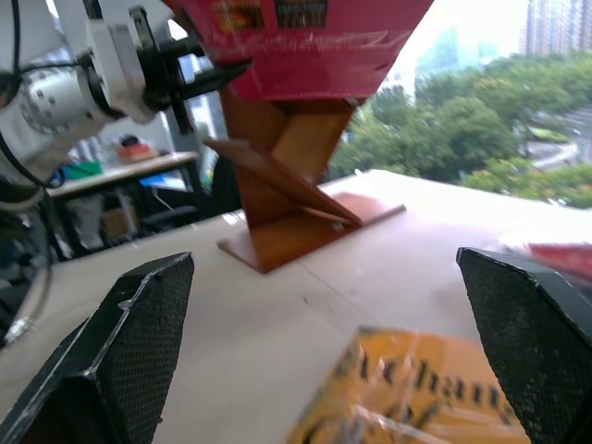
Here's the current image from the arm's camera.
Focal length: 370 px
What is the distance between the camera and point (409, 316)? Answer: 0.347 m
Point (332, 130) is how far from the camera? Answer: 0.537 m
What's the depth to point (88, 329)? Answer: 0.063 m
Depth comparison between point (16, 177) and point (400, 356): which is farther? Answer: Point (16, 177)
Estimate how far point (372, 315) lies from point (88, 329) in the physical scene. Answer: 0.328 m
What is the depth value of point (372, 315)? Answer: 0.361 m
